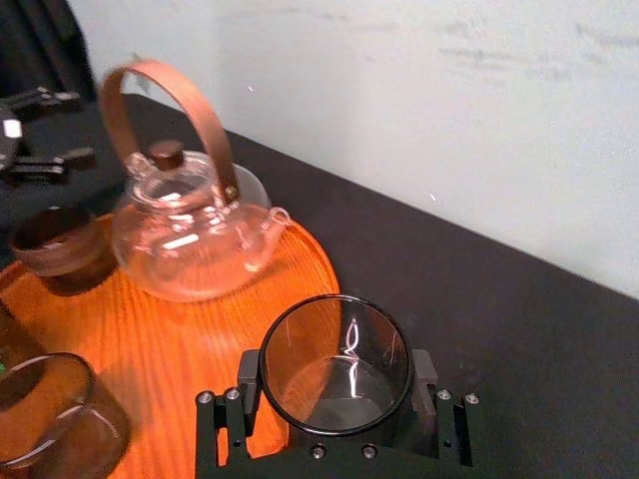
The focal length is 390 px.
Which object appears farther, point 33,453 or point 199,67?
point 199,67

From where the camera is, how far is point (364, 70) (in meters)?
0.400

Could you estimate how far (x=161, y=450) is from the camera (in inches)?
9.90

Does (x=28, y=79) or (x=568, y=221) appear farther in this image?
(x=28, y=79)

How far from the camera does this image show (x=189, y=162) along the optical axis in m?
0.335

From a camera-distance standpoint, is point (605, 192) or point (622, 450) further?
point (605, 192)

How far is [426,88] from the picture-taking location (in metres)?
0.364

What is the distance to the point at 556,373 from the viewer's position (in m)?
0.278

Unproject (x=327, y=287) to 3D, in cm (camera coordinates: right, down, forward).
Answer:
(0.5, 3.8, 35.1)

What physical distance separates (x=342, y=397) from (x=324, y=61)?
0.364 meters

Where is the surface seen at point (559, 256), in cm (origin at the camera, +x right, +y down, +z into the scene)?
(21.9, 1.1, 36.0)

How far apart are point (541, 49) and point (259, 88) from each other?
0.358 metres

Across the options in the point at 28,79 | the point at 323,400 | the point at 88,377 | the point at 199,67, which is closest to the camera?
the point at 323,400

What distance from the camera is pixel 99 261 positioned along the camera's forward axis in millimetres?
363

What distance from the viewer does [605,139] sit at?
0.941 ft

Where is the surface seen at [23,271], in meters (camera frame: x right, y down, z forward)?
(-0.299, 0.027, 0.390)

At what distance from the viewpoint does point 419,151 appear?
40.5cm

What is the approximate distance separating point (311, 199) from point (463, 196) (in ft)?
0.567

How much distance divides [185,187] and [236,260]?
0.238 ft

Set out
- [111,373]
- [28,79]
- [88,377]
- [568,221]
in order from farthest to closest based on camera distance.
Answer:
[28,79]
[568,221]
[111,373]
[88,377]

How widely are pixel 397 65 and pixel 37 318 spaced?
403 millimetres

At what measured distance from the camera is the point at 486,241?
389 millimetres

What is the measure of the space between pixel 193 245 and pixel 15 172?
16.6 centimetres
